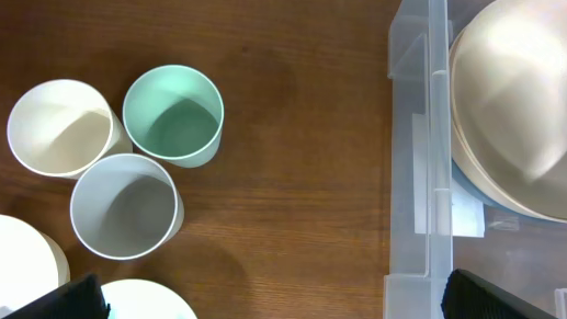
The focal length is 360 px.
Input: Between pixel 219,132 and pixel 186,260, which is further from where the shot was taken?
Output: Pixel 186,260.
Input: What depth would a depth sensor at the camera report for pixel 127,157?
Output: 26.3cm.
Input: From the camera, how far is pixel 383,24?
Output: 40.4cm.
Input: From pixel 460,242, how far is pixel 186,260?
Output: 26.7cm.
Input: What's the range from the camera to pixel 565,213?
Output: 30.7cm.
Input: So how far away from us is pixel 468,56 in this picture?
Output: 36.1cm.
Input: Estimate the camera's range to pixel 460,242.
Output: 35.3cm.
